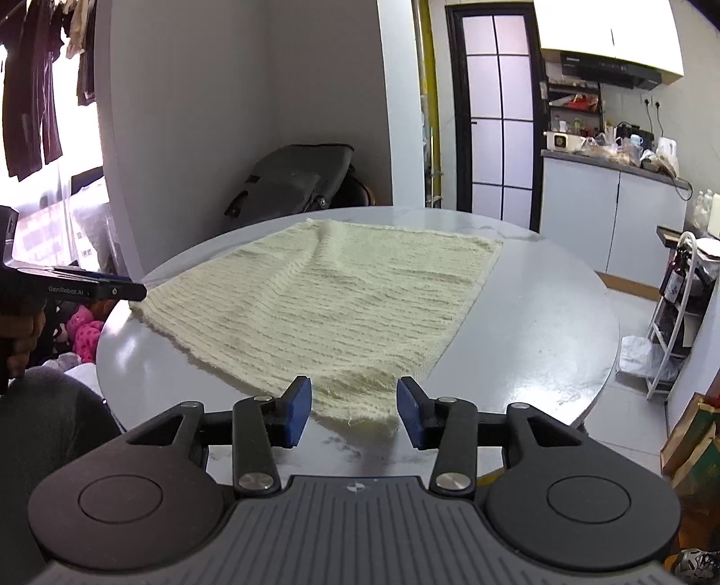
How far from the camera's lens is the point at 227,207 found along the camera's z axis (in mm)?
1029

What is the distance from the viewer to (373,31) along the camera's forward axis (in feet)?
2.430

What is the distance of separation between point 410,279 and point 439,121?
2.520m

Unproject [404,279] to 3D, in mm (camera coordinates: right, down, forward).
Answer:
(45, -24, 313)

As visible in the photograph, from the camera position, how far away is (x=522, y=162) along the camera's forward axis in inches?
84.10

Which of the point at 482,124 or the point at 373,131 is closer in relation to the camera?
the point at 373,131

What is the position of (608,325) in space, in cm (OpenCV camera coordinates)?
(21.1, 1.7, 22.3)

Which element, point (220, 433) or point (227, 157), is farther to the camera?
point (227, 157)

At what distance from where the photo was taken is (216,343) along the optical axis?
241mm

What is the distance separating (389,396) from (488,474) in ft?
0.245

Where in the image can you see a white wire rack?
(675, 315)

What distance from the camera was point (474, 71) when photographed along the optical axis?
197.8cm

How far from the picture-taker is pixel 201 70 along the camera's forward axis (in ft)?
2.559

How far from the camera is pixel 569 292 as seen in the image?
0.276 metres

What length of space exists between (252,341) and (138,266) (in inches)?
34.41

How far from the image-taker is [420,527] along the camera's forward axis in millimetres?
44

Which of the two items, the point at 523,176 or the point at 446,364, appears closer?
the point at 446,364

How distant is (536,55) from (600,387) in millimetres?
2597
